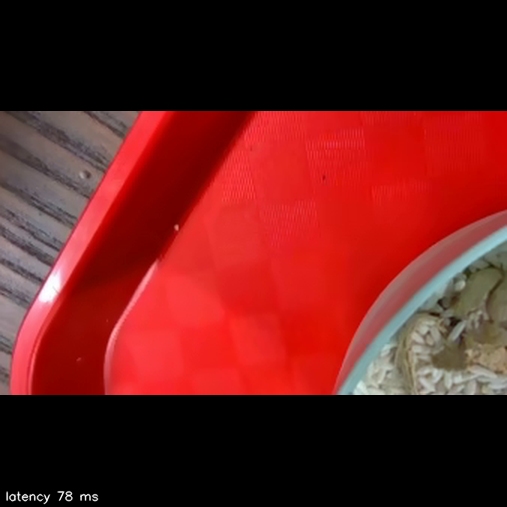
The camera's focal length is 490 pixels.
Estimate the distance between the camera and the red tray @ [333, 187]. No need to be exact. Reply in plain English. It's roughly 11 cm from the lens.
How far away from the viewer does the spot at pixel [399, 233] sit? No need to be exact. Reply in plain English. 11 cm.
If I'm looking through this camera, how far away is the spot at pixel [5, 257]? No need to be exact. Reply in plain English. Approximately 12 cm.
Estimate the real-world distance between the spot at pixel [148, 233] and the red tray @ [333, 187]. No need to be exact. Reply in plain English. Straight line: 4 cm.
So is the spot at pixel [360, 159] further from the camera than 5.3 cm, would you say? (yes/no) Yes.
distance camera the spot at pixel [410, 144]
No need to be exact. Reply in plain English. Estimated at 10 cm.
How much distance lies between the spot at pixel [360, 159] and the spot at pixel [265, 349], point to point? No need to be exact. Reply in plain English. Around 5 cm.
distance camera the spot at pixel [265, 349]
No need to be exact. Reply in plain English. Close to 12 cm.
